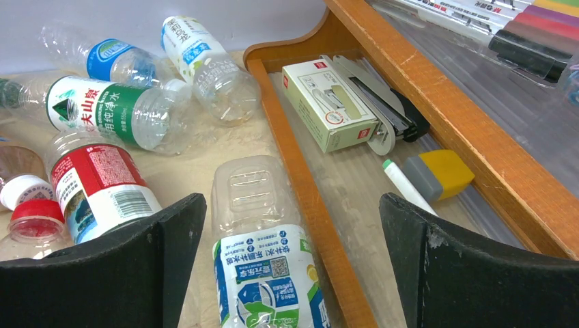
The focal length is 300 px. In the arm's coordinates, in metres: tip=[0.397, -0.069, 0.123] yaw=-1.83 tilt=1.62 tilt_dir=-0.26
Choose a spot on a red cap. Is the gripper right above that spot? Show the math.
Red cap: pixel (43, 208)
Going straight down, the gripper lands at: (292, 245)
Error right in the image ≈ -0.193 m
Error up in the image ≈ 0.038 m
Image right, in the arm's axes = (cos(yaw), sin(yaw)) = (cos(-1.83), sin(-1.83)) = (-0.256, -0.967)
Image up, in the arm's axes = (-sin(yaw), cos(yaw)) = (0.967, -0.256)
Move = error right × image right + error up × image up = -0.193 × (-0.256, -0.967) + 0.038 × (0.967, -0.256) = (0.086, 0.177) m
Target = tip + move = (0.397, -0.069) + (0.086, 0.177) = (0.483, 0.108) m
Length of the move = √(0.086² + 0.177²) = 0.197 m
Lined up (within 0.02 m)? 0.197 ≥ 0.02, so no
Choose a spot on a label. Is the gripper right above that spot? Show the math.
Label: pixel (266, 273)
Going straight down, the gripper lands at: (292, 245)
Error right in the image ≈ -0.015 m
Error up in the image ≈ -0.019 m
Image right, in the arm's axes = (cos(yaw), sin(yaw)) = (cos(-1.83), sin(-1.83)) = (-0.256, -0.967)
Image up, in the arm's axes = (-sin(yaw), cos(yaw)) = (0.967, -0.256)
Move = error right × image right + error up × image up = -0.015 × (-0.256, -0.967) + (-0.019) × (0.967, -0.256) = (-0.015, 0.019) m
Target = tip + move = (0.397, -0.069) + (-0.015, 0.019) = (0.382, -0.050) m
Length of the move = √((-0.015)² + 0.019²) = 0.024 m
Lined up (within 0.02 m)? 0.024 ≥ 0.02, so no
